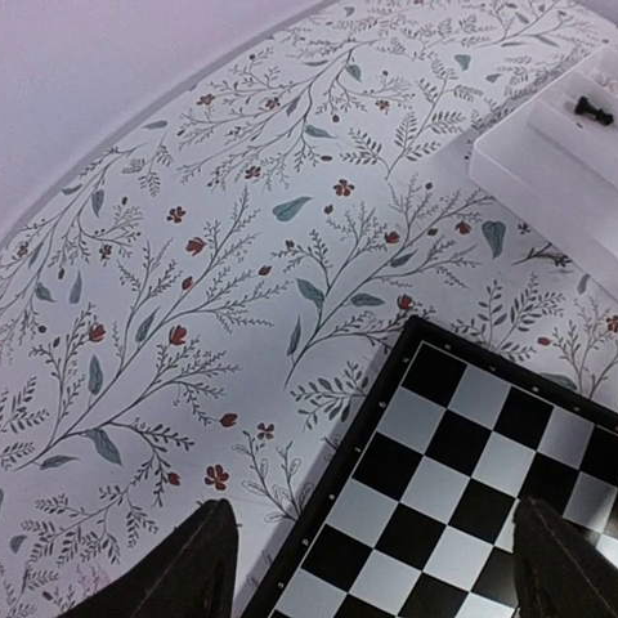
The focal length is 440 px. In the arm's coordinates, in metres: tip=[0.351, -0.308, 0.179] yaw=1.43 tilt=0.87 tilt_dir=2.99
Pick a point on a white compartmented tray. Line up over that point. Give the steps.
White compartmented tray: at (590, 183)
Spot straight below the gripper: (373, 503)
Gap right in the image ~ 0.190 m
Gap up in the image ~ 0.246 m
Image right, in the arm's axes = (cos(yaw), sin(yaw)) = (cos(1.43), sin(1.43)) = (0.140, 0.990)
Image up, in the arm's axes = (-sin(yaw), cos(yaw)) = (-0.990, 0.140)
Move = gap right * image right + gap up * image up = 0.190 * (0.140, 0.990) + 0.246 * (-0.990, 0.140) = (-0.217, 0.223) m
New position = tip + move = (0.351, -0.308) + (-0.217, 0.223) = (0.134, -0.085) m
Distance to move = sqrt((-0.217)**2 + 0.223**2) = 0.311 m
Lined up to begin with (within 0.02 m)? 0.311 >= 0.02, so no
